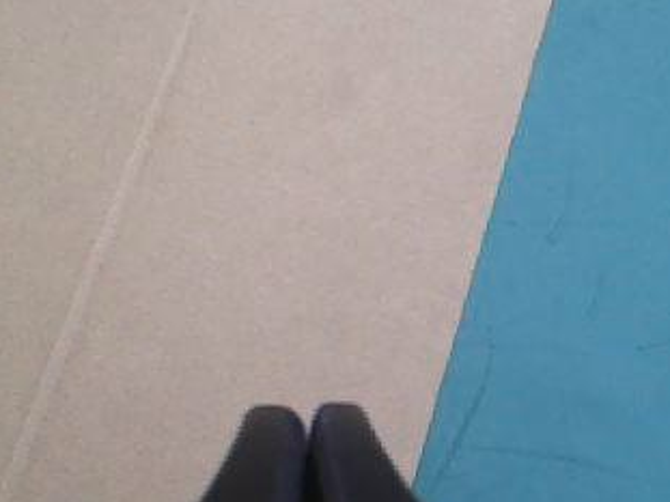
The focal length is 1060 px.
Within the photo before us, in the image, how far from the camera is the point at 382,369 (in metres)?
0.290

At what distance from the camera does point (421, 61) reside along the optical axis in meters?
0.310

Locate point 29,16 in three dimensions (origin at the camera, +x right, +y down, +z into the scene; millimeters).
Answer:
(-88, -67, 299)

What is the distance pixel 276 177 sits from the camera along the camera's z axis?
0.977 feet

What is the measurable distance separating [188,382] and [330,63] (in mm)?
100

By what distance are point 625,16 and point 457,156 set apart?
0.225 ft

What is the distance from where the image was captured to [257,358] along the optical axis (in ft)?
0.941

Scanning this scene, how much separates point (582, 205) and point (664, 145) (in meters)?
0.031

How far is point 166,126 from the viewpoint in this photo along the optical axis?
0.976ft

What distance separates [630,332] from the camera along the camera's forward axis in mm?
300

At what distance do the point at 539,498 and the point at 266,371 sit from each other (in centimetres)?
8.0

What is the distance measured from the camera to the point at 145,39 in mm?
302

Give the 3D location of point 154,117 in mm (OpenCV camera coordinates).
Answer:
(-51, -38, 297)

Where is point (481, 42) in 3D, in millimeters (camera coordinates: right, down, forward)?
(43, -62, 313)

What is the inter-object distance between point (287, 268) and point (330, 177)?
0.095 ft

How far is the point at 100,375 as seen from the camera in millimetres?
281

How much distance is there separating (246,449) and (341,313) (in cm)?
18.6

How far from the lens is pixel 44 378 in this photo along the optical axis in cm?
28.0
